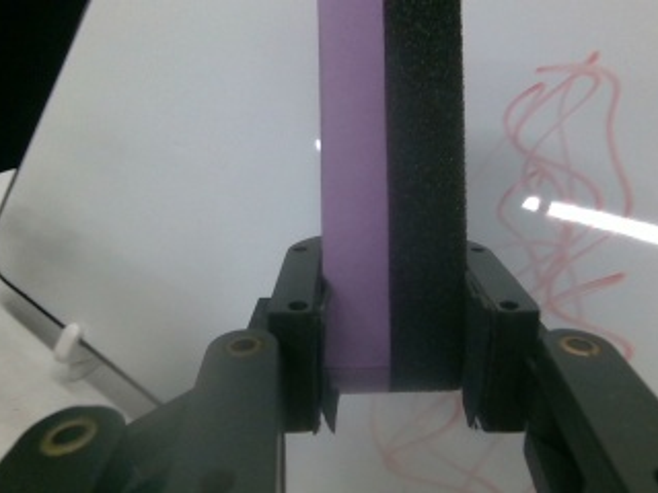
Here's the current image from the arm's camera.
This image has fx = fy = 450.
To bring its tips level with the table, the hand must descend 0.155 m.
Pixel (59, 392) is 0.000 m above the table.
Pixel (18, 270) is 0.034 m above the table.
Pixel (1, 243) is 0.040 m above the table.
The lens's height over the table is 0.225 m.
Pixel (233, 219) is 0.103 m above the table.
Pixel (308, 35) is 0.180 m above the table.
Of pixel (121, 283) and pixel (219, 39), pixel (219, 39) is higher.
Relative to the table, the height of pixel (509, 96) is 0.171 m.
